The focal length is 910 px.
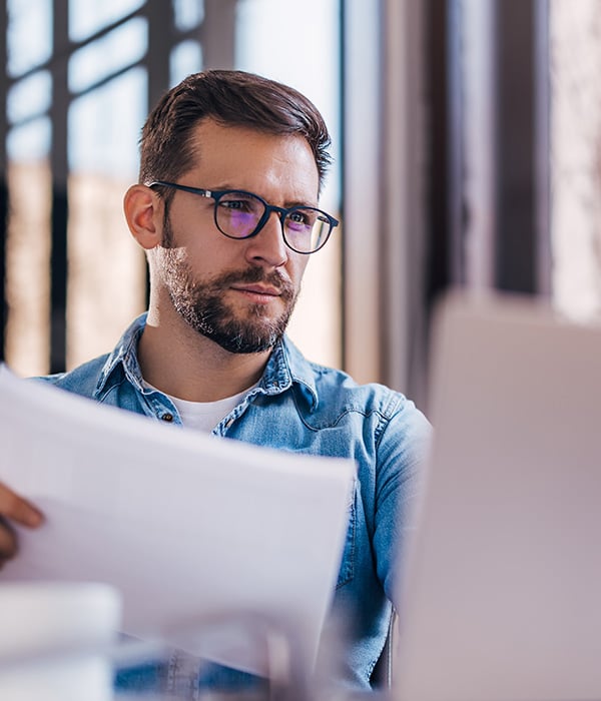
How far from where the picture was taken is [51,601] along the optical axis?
1.55 ft

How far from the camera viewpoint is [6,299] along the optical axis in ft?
6.56

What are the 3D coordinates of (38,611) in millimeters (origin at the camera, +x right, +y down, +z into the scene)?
(-134, 134, 468)

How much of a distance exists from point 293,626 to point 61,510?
18 cm

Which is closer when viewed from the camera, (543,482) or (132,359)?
(543,482)

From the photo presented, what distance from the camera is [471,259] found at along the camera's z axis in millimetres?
2141

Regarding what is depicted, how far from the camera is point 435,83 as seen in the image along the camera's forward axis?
7.17 ft

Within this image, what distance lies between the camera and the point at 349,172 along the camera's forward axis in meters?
2.39

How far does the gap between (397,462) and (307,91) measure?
1372 mm

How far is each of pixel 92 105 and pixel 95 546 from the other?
1657mm

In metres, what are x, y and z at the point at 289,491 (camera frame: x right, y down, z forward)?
(-0.01, 0.09, 0.57)

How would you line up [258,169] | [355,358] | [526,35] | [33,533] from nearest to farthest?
1. [33,533]
2. [258,169]
3. [526,35]
4. [355,358]

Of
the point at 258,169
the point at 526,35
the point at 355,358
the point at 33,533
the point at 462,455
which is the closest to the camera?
the point at 462,455

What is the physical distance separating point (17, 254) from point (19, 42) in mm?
467

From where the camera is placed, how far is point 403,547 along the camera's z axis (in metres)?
1.13

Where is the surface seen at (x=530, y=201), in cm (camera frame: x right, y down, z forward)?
(52, -33, 205)

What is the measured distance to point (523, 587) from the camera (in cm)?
47

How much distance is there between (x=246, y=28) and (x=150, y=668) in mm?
1733

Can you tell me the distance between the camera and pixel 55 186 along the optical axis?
6.71 ft

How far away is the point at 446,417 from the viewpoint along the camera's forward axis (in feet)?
1.50

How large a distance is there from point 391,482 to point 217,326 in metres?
0.33

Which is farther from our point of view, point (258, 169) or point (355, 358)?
point (355, 358)

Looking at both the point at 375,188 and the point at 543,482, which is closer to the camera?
the point at 543,482
